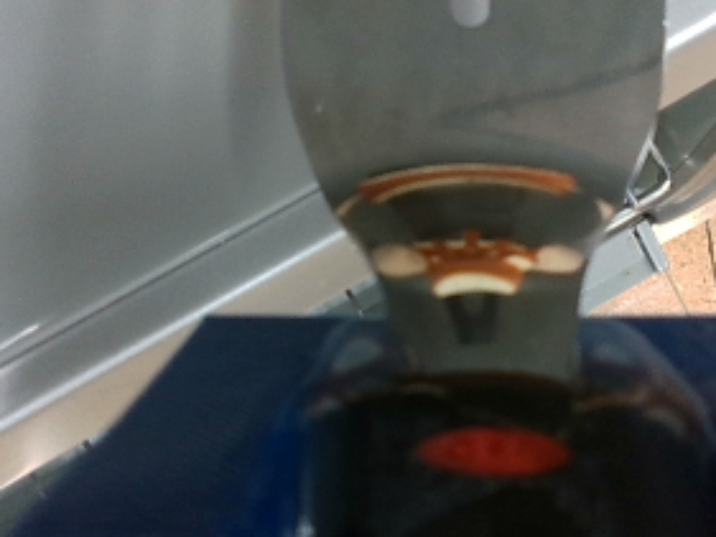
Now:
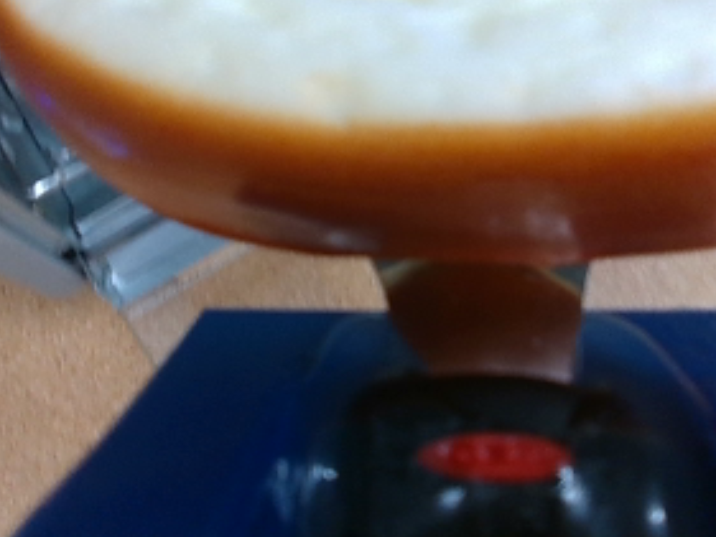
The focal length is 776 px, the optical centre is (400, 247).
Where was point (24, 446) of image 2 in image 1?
out of view
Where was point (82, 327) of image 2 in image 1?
out of view
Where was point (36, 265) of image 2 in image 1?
out of view
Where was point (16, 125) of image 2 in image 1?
out of view
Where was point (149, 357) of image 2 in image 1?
out of view
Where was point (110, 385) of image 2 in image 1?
out of view
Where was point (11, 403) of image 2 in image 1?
out of view
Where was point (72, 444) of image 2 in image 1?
out of view
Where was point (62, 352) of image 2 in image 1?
out of view
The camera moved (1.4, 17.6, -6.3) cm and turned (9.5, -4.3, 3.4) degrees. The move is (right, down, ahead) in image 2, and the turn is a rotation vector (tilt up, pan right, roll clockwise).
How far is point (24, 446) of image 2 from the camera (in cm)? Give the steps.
Match in image 1: out of view, so can't triangulate
Estimated depth ≈ 38.7 cm
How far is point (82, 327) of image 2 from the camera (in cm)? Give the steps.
Match in image 1: out of view, so can't triangulate
Estimated depth ≈ 40.1 cm
